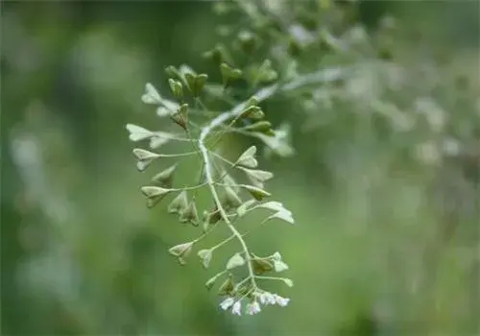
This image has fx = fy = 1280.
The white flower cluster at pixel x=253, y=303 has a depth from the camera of 0.275 m.
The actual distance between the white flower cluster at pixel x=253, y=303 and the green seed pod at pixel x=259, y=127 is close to 0.046 m.
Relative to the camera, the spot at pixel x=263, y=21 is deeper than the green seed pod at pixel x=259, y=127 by 0.108 m.
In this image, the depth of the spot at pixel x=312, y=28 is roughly 0.437 m.
